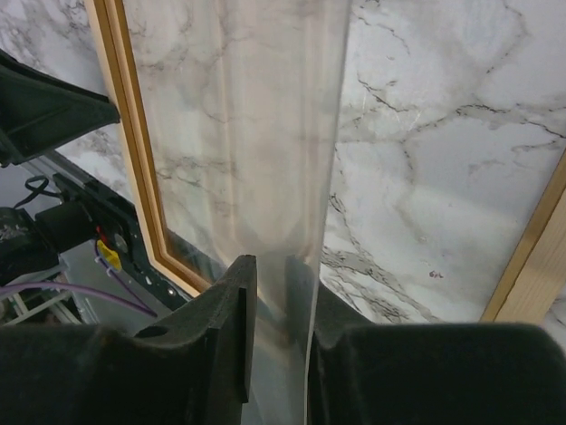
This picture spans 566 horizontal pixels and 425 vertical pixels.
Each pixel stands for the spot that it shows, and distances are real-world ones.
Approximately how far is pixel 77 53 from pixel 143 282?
0.30 meters

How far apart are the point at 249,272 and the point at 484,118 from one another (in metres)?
0.12

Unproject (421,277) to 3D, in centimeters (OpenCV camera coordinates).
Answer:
(7.9, 3.7, 20.0)

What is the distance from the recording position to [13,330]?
3.4 cm

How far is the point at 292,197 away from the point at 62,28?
296 mm

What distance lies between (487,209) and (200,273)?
28.7cm

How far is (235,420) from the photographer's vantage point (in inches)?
4.22

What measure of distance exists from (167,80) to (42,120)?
106 mm

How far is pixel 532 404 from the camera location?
2.9cm

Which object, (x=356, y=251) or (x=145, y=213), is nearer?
(x=356, y=251)

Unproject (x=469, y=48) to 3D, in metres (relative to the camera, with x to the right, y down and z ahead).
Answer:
(0.074, -0.065, 0.139)

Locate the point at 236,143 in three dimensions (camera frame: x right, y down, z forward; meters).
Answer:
(-0.033, -0.049, 0.253)

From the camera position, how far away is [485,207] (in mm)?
161

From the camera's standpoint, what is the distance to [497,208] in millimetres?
158

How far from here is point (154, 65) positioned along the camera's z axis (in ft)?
0.91

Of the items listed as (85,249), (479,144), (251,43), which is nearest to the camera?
(479,144)

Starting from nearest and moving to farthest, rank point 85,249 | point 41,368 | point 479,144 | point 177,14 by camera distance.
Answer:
1. point 41,368
2. point 479,144
3. point 177,14
4. point 85,249

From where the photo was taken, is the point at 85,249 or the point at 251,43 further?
the point at 85,249

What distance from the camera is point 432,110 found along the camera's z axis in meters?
0.16

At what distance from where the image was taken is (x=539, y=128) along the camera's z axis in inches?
5.33

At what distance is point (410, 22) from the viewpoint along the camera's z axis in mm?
149

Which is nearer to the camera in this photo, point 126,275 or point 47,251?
point 47,251

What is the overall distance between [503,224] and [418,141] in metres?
0.05
